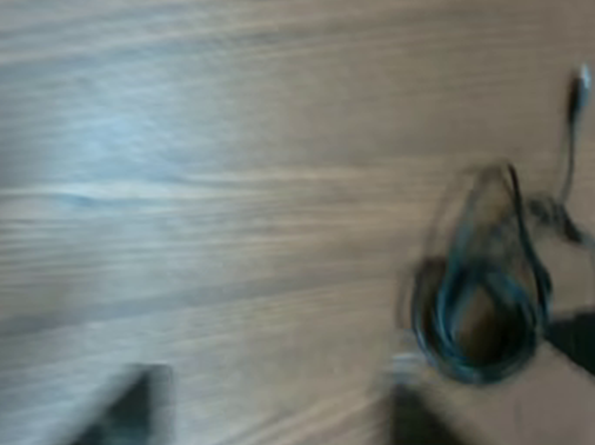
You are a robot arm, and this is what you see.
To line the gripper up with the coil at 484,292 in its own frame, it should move 0.17 m to the right and 0.20 m down.
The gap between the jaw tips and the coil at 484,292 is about 0.40 m.
